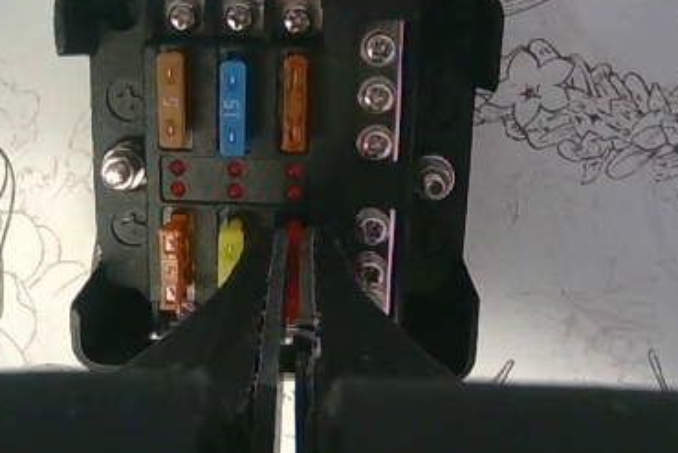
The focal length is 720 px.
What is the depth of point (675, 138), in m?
0.176
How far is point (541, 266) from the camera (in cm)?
18.5
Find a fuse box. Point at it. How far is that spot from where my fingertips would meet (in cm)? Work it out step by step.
Where the fingertips would meet: at (273, 247), depth ≈ 14.9 cm
Fuse box: at (297, 105), depth ≈ 14.7 cm
Ahead = object depth - fingertip depth = 14.7 - 14.9 = -0.2 cm
Right of the fingertips ≈ 0.5 cm
Down from the fingertips ≈ -2.9 cm
Straight-line distance = sqrt(ahead^2 + right^2 + down^2) = sqrt((-0.2)^2 + 0.5^2 + (-2.9)^2) = 2.9 cm
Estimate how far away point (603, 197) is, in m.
0.180
